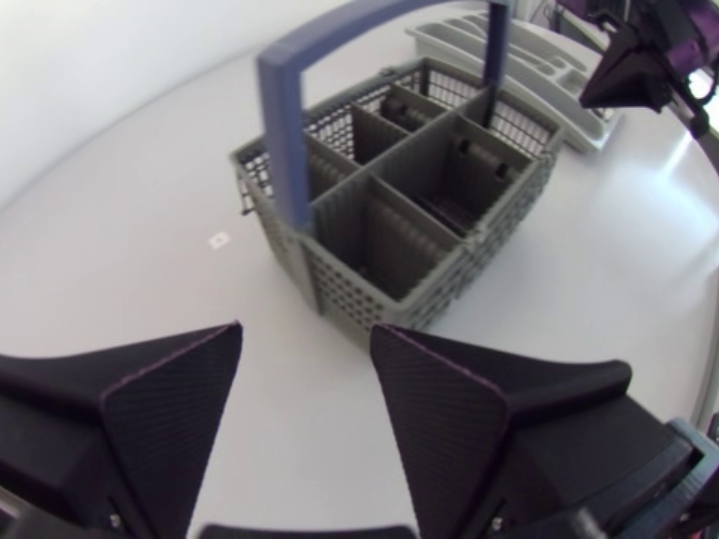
Which is the more faraway one, the spot at pixel (379,511) or the spot at pixel (465,183)?
=> the spot at pixel (465,183)
Which is closer to where the photo was taken from, the spot at pixel (277,437) or the spot at pixel (217,63)?
=> the spot at pixel (277,437)
Of the spot at pixel (295,325) and the spot at pixel (181,131), which one is farther from the camera?
=> the spot at pixel (181,131)
how far apart the spot at pixel (465,183) and the spot at pixel (277,437)
=> 9.6 inches
Can you tell how far the spot at pixel (155,53) is from the camera?
=> 16.2 inches
